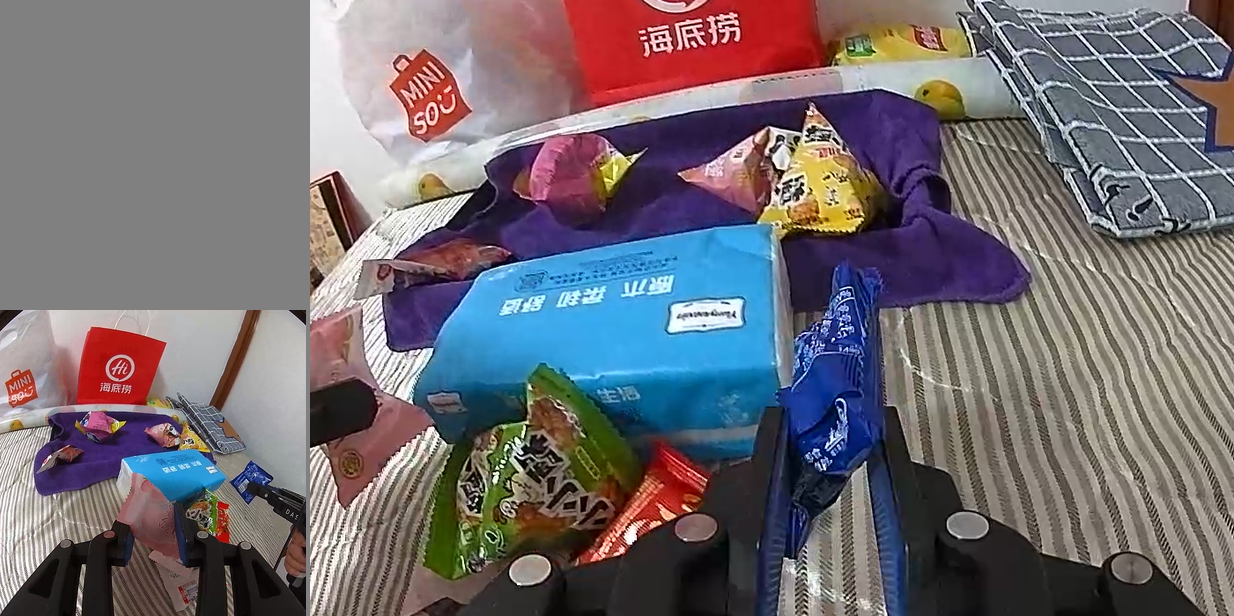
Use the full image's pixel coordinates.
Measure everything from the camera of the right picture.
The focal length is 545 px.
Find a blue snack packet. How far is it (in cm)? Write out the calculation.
Position in the image: (837, 371)
Endpoints: (784, 410), (881, 410)
Size in pixels = 881 - 784 = 97 px
True size ~ 2.0 cm
Depth = focal length * true size / size in pixels = 545 * 2.0 / 97 = 11.2 cm
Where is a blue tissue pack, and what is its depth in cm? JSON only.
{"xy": [625, 335], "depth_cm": 18.1}
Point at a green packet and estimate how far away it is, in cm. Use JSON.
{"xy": [529, 476], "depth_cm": 14.1}
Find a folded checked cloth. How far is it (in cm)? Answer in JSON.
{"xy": [1145, 114], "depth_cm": 34.5}
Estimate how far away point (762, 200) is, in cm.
30.3
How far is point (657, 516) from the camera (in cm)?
15.7
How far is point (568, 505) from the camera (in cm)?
15.1
